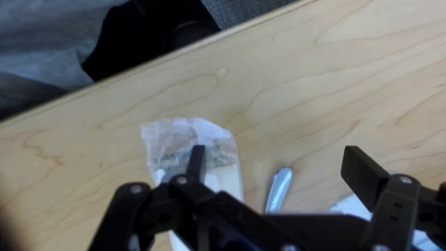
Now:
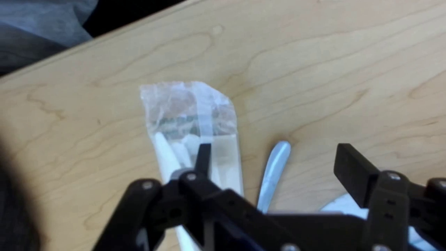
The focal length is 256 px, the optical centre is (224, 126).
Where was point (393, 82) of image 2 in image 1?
[382, 112]
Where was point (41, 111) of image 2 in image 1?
[38, 158]
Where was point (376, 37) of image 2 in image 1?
[365, 73]
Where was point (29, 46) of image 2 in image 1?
[20, 87]
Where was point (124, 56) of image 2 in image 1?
[129, 98]
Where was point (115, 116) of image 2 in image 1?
[119, 158]
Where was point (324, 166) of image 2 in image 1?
[323, 193]
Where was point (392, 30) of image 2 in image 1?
[379, 67]
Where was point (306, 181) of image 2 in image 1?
[306, 208]
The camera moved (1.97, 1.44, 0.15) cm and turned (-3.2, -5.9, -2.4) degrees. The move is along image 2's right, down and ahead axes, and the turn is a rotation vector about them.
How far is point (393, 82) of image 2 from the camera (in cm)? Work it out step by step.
In image 1: (382, 112)
Lens distortion: small
With the camera's turn undone = (382, 112) rotated by (3.2, 5.9, 2.4) degrees = (423, 104)
Shift in x = 423 - 393 = 30 px
Pixels from centre = 423 - 224 = 199 px
Depth = (focal length · move right - pixels from centre · move ahead) / shift = (256 · 1.97 - 199 · 0.15) / 30 = (504.32 - 29.85) / 30 = 474.47 / 30 = 15.8 cm
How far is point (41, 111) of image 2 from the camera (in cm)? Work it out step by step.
In image 1: (38, 158)
Lens distortion: small
With the camera's turn undone = (38, 158) rotated by (3.2, 5.9, 2.4) degrees = (76, 135)
Shift in x = 76 - 41 = 35 px
Pixels from centre = 76 - 224 = -148 px
Depth = (focal length · move right - pixels from centre · move ahead) / shift = (256 · 1.97 - (-148) · 0.15) / 35 = (504.32 - (-22.2)) / 35 = 526.52 / 35 = 15.0 cm
